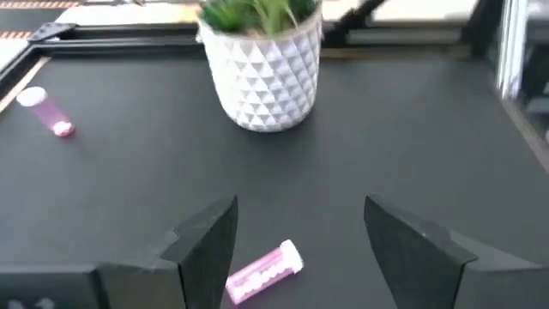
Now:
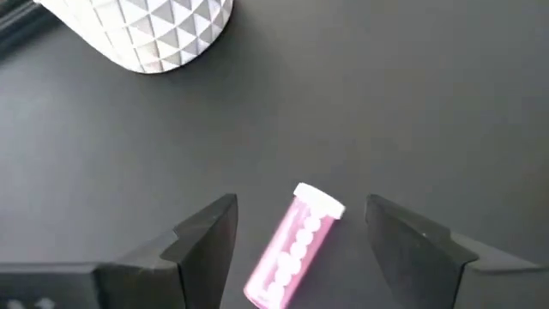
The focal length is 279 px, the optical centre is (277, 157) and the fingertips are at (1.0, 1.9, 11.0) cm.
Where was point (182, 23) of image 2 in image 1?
[281, 103]
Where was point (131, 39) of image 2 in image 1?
[246, 96]
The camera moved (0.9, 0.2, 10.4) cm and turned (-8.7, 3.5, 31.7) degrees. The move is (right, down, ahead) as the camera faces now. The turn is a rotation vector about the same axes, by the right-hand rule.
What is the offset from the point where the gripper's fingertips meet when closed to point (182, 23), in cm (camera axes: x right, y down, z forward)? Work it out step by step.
In image 1: (281, 103)
Lens distortion: small
With the camera's turn undone = (281, 103) rotated by (8.7, -3.5, -31.7) degrees = (222, 70)
Shift in y = 70 - 23 = 47 px
Pixels from centre = 70 - 157 = -87 px
Depth = (focal length * move down - pixels from centre * move ahead) / shift = (279 * 0.2 - (-87) * 10.4) / 47 = (55.8 - (-904.8)) / 47 = 960.6 / 47 = 20.4 cm
Right of the camera = (x - centre x) * depth / focal length = (182 - 277) * 20.4 / 279 = -6.9 cm
Down from the camera = (y - centre y) * depth / focal length = (23 - 157) * 20.4 / 279 = -9.8 cm
Offset = (right, down, depth) - fingertips = (-6.9, -9.8, 20.4) - (1.0, 1.9, 11.0) = (-7.9, -11.7, 9.4) cm
Between the fingers? no
